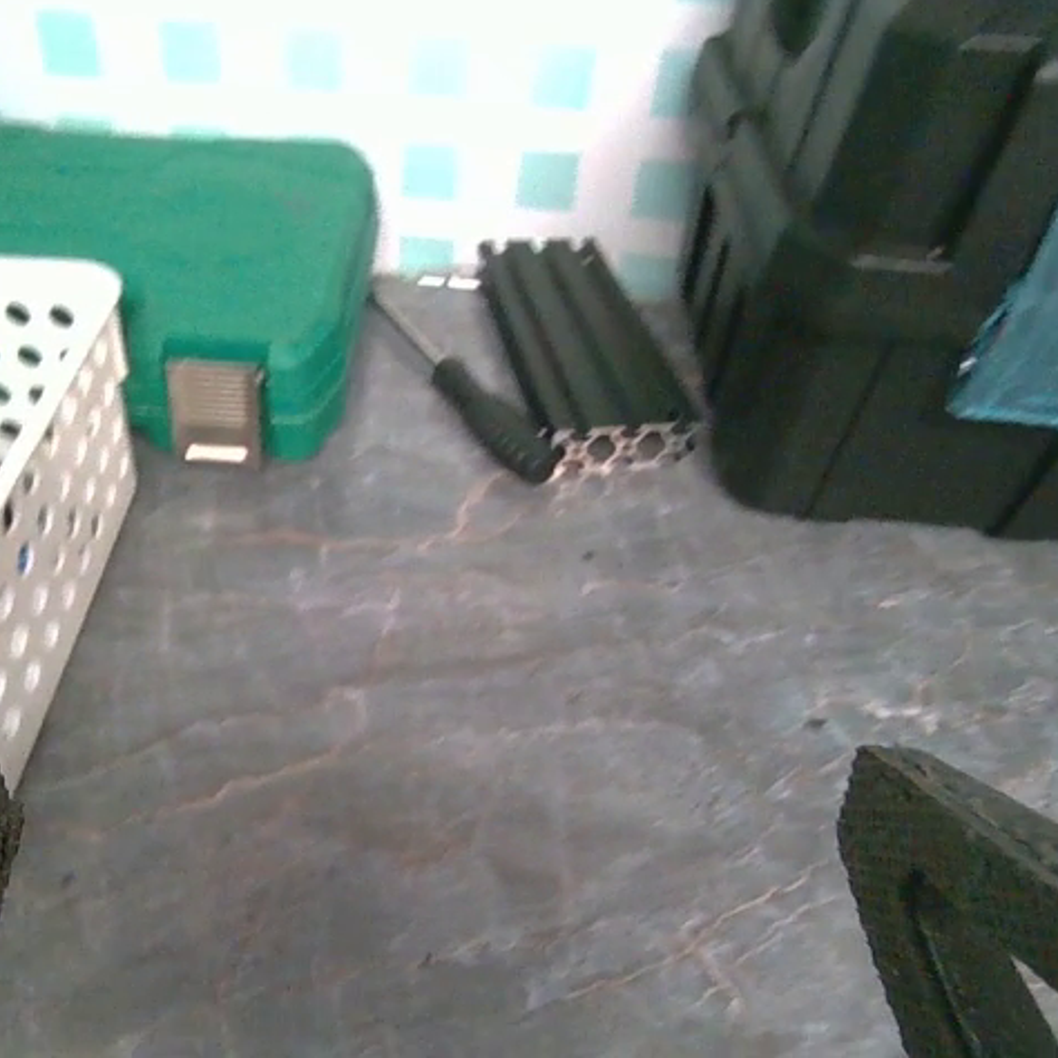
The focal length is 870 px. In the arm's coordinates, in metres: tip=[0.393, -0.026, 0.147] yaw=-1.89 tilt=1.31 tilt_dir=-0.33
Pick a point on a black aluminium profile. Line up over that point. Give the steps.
Black aluminium profile: pixel (585, 356)
Spot straight below the gripper: below the picture
Offset right in the picture ≈ 0.066 m
Offset up in the picture ≈ 0.281 m
Picture right, in the arm's axes = (cos(yaw), sin(yaw)) = (cos(-1.89), sin(-1.89)) = (-0.314, -0.949)
Picture up, in the arm's axes = (-sin(yaw), cos(yaw)) = (0.949, -0.314)
Move = offset right × picture right + offset up × picture up = 0.066 × (-0.314, -0.949) + 0.281 × (0.949, -0.314) = (0.246, -0.151) m
Goal = tip + move = (0.393, -0.026) + (0.246, -0.151) = (0.639, -0.177) m
Distance to move = √(0.246² + (-0.151)²) = 0.289 m
Already lined up (within 0.02 m)? 0.289 ≥ 0.02, so no
